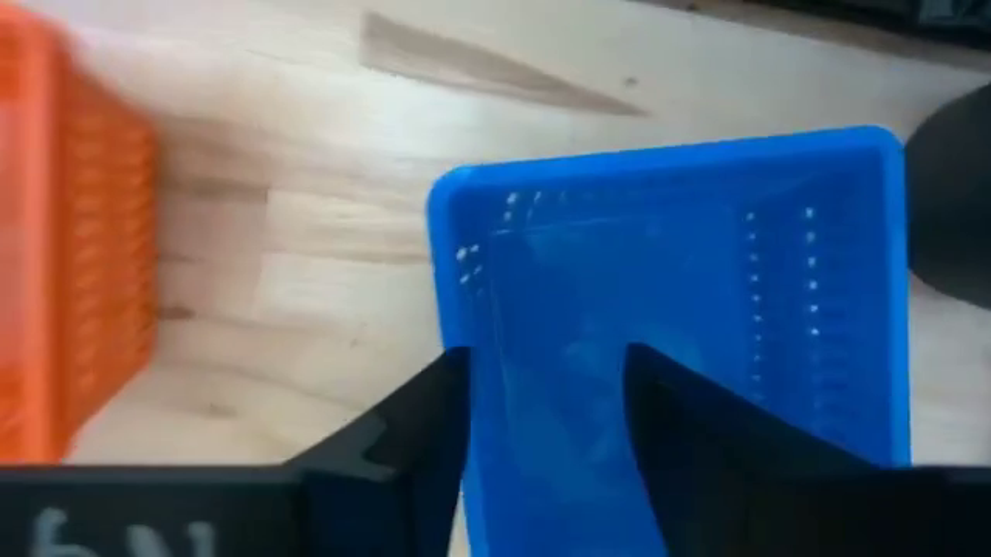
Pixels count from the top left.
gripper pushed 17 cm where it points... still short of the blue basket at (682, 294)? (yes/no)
No

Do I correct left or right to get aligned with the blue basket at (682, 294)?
Right

